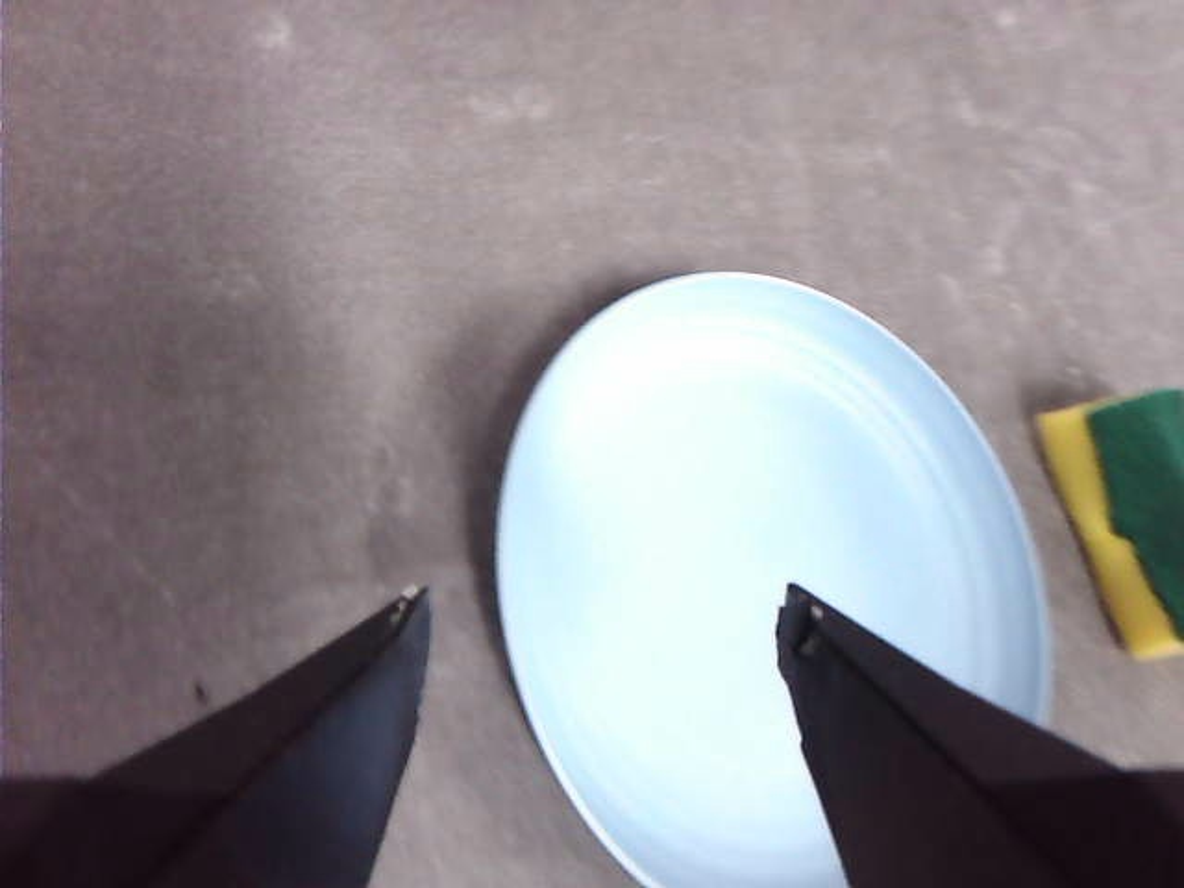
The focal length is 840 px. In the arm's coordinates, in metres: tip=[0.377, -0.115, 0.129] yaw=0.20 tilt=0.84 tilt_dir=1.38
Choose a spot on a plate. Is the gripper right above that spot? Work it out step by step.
Plate: pixel (759, 576)
Spot straight below the gripper: (439, 696)
Gap right in the picture ≈ 0.105 m
Gap up in the picture ≈ 0.043 m
Picture right, in the arm's axes = (cos(yaw), sin(yaw)) = (cos(0.20), sin(0.20)) = (0.980, 0.199)
Picture up, in the arm's axes = (-sin(yaw), cos(yaw)) = (-0.199, 0.980)
Move = gap right * picture right + gap up * picture up = 0.105 * (0.980, 0.199) + 0.043 * (-0.199, 0.980) = (0.094, 0.063) m
Target = tip + move = (0.377, -0.115) + (0.094, 0.063) = (0.471, -0.052) m
Distance to move = sqrt(0.094^2 + 0.063^2) = 0.113 m
Lined up (within 0.02 m)? 0.113 >= 0.02, so no
